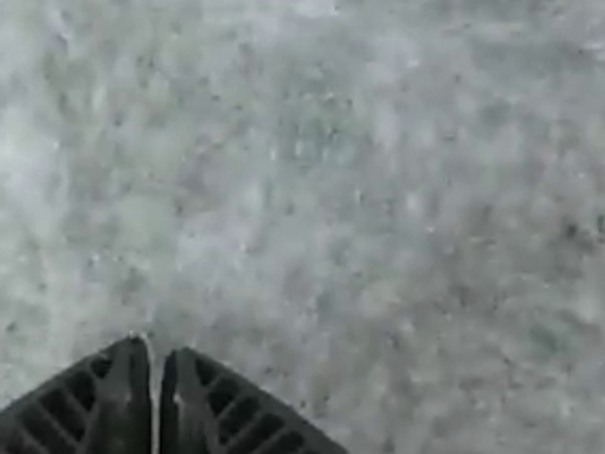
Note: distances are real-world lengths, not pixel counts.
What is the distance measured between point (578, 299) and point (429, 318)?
0.076ft

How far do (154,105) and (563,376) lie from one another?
7.1 centimetres

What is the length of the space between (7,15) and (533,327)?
0.284 feet

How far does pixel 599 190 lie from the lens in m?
0.147

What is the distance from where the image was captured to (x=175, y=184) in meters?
0.132

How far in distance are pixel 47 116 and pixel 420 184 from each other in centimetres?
5.4

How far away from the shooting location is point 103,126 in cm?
13.0

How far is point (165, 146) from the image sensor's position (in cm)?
13.2

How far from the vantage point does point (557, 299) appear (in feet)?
0.473

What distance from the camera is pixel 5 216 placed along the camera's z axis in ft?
0.413

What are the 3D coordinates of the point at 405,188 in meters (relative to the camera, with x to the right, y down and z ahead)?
(0.015, -0.006, 0.140)

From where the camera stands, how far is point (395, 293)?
13.8 cm

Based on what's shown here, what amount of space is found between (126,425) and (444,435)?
1.85 inches

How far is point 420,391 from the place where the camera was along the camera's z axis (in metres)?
0.138

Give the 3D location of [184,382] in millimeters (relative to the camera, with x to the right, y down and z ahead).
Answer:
(-14, 19, 116)

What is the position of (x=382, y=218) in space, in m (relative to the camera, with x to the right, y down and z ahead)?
(0.011, -0.001, 0.139)

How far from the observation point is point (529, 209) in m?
0.144

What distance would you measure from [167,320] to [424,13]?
59 millimetres
